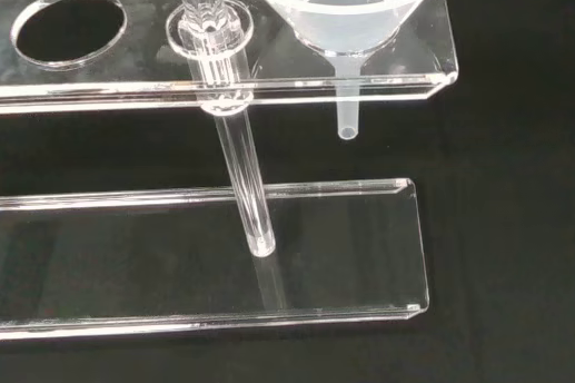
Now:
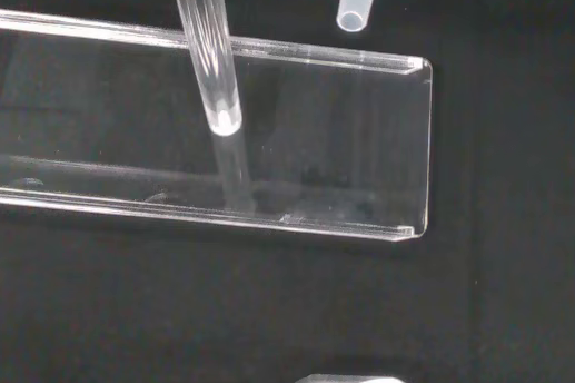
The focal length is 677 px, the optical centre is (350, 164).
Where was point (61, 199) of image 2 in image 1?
[144, 324]
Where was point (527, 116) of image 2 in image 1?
[494, 209]
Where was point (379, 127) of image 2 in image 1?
[381, 234]
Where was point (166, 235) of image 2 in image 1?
[227, 340]
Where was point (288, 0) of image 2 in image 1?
[298, 153]
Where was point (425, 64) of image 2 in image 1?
[409, 182]
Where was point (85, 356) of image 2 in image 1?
out of view
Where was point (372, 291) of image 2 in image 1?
[394, 360]
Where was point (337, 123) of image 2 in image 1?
[348, 235]
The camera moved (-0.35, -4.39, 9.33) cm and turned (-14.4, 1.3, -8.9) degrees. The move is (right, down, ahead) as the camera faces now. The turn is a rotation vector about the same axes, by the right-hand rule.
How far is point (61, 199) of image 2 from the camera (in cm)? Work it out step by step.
In image 1: (144, 324)
Lens distortion: small
With the camera's turn undone = (144, 324) rotated by (14.4, -1.3, 8.9) degrees = (123, 118)
Shift in y = 118 - 199 = -81 px
Pixels from centre = 118 - 164 = -46 px
Depth = (focal length * move down - pixels from centre * move ahead) / shift = (677 * (-4.39) - (-46) * 9.33) / (-81) = (-2972.03 - (-429.18)) / (-81) = -2542.85 / (-81) = 31.4 cm
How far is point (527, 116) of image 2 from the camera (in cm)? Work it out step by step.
In image 1: (494, 209)
Lens distortion: small
With the camera's turn undone = (494, 209) rotated by (14.4, -1.3, 8.9) degrees = (484, 59)
Shift in y = 59 - 116 = -57 px
Pixels from centre = 59 - 164 = -105 px
Depth = (focal length * move down - pixels from centre * move ahead) / shift = (677 * (-4.39) - (-105) * 9.33) / (-57) = (-2972.03 - (-979.65)) / (-57) = -1992.38 / (-57) = 35.0 cm
